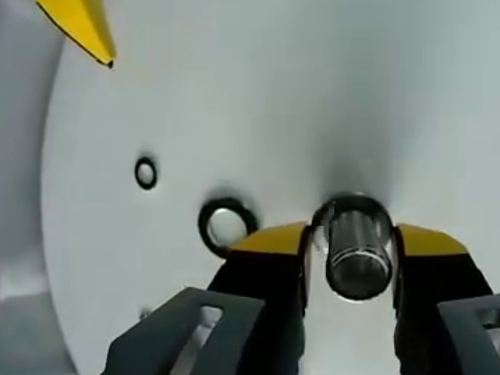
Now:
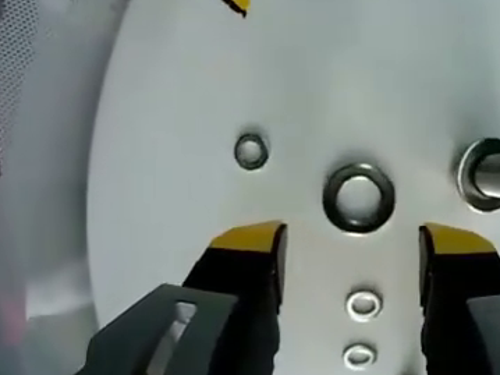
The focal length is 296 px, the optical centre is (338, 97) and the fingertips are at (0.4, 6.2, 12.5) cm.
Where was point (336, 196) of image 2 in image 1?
[207, 224]
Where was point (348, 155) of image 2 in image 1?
[221, 186]
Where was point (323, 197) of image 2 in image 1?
[199, 222]
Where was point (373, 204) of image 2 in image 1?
[239, 234]
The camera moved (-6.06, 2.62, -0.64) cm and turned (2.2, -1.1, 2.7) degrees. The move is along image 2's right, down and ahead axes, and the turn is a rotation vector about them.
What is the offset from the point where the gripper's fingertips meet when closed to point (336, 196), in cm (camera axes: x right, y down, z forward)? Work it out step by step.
Match in image 1: (207, 224)
Lens distortion: too large to triangulate
Depth by eye ≈ 14.0 cm
Right of the camera ≈ -0.1 cm
Down from the camera ≈ 4.9 cm
From the fingertips = (right, down, depth) - fingertips = (-0.1, 4.9, 14.0) - (0.4, 6.2, 12.5) = (-0.5, -1.3, 1.5) cm
Between the fingers? maybe
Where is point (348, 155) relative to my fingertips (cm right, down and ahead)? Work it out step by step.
Match in image 1: (221, 186)
Lens distortion: too large to triangulate
Depth by eye ≈ 14.5 cm
Right of the camera = (x - centre x) * depth / focal length = (348 - 338) * 14.5 / 296 = 0.5 cm
Down from the camera = (y - centre y) * depth / focal length = (155 - 97) * 14.5 / 296 = 2.8 cm
From the fingertips = (right, down, depth) - fingertips = (0.5, 2.8, 14.5) - (0.4, 6.2, 12.5) = (0.1, -3.4, 2.0) cm
Between the fingers? no
